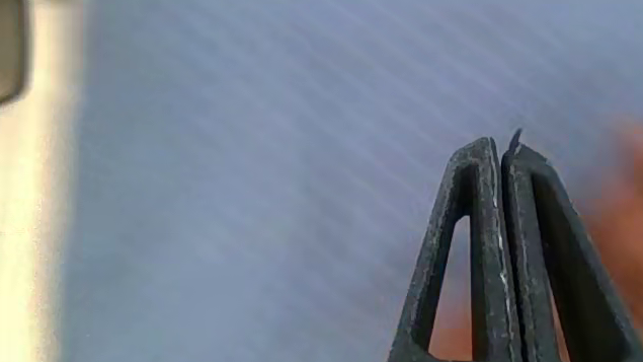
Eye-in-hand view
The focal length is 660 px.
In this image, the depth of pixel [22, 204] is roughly 92.8 centimeters.
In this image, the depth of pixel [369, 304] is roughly 18.8 centimeters.
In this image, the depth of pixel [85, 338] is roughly 21.2 centimeters.
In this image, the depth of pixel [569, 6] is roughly 19.2 centimeters.
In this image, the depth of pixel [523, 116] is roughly 18.9 centimeters.
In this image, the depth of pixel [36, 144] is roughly 95.1 centimeters.
